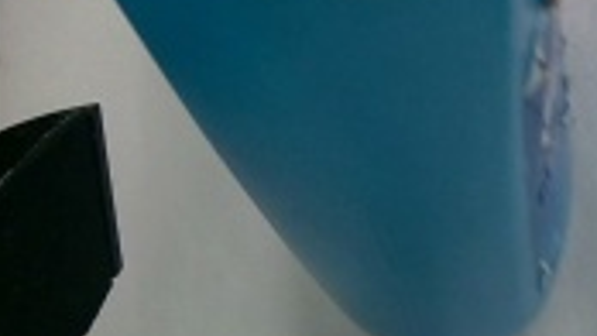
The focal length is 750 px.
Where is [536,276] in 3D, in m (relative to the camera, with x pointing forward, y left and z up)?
(0.143, -0.046, -0.021)

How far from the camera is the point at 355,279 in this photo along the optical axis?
0.131 metres

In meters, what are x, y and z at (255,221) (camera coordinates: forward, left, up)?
(0.183, 0.010, -0.012)

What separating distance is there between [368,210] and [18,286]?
48 millimetres

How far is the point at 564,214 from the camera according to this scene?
155 mm

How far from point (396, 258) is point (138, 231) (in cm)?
8.9

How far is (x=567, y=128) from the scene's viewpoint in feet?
0.553

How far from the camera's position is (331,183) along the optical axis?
104 mm

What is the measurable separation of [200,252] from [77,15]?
0.300ft

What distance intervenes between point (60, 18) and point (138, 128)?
0.053 meters

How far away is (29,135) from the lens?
0.298 ft

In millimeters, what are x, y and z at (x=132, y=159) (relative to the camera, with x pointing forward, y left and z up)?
(201, 43, 3)

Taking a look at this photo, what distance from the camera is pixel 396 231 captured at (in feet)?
0.375

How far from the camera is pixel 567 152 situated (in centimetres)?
16.1

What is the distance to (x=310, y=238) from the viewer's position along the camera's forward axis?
0.400 feet

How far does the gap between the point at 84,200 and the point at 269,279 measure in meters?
0.085

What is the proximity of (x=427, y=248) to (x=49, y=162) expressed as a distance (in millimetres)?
59

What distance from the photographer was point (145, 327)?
180mm
